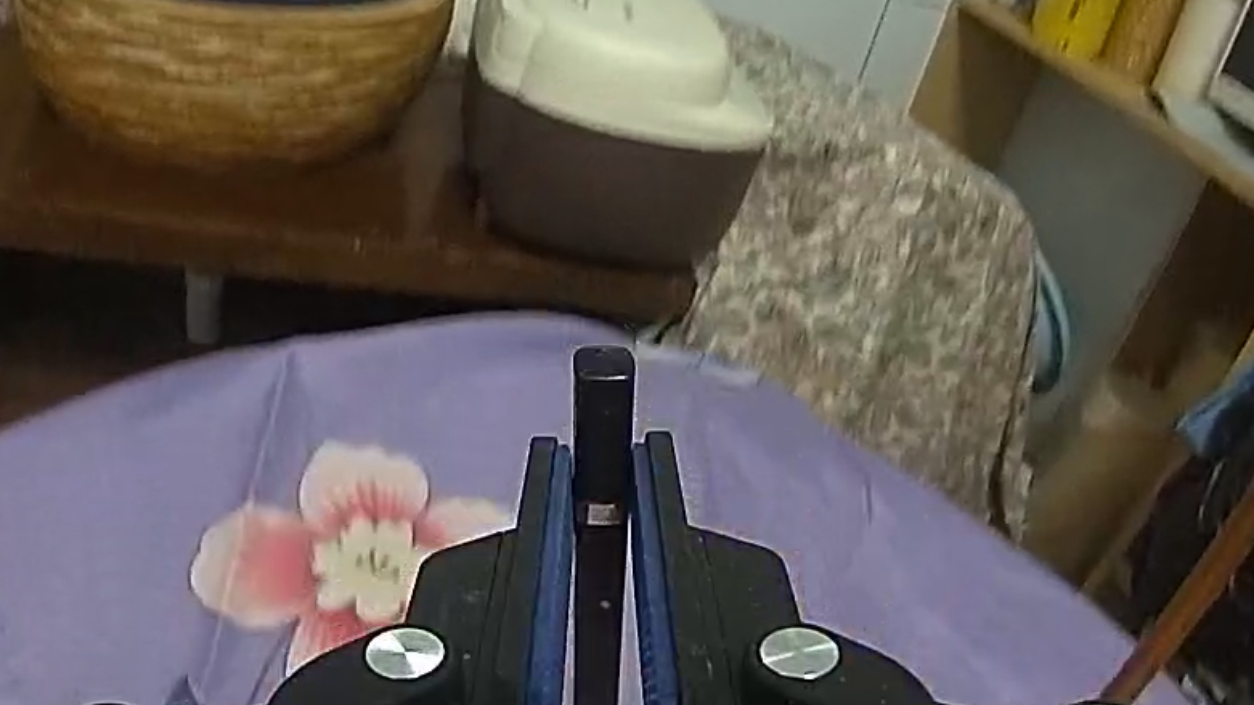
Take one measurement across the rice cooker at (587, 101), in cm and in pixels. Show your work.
Actual size ≈ 22.6 cm
Edge pixels: (468, 74), (766, 144)
Size in pixels = √((766 - 468)² + (144 - 74)²) = 306 px
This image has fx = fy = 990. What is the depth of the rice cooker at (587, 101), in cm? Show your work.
Distance from the camera = focal length · actual size / size in pixels = 990 · 22.6 / 306 = 73.1 cm
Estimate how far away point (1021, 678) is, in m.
0.461
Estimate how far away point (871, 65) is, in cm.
129.9
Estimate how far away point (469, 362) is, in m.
0.578
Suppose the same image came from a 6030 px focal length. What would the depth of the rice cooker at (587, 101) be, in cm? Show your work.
Distance from the camera = focal length · actual size / size in pixels = 6030 · 22.6 / 306 = 445.4 cm
